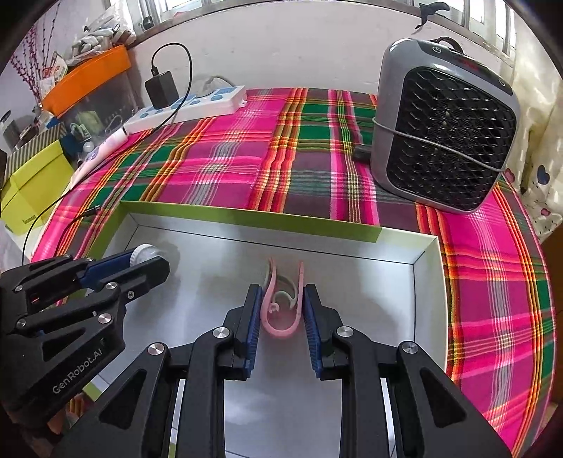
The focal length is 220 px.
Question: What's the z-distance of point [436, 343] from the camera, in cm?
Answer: About 7.8 centimetres

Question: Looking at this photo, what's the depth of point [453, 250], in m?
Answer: About 0.132 metres

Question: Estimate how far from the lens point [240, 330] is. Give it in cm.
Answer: About 8.1 centimetres

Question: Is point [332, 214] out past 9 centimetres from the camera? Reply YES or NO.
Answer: YES

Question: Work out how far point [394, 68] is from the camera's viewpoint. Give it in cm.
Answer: About 9.1 centimetres

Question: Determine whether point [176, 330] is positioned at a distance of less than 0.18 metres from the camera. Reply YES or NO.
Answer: YES

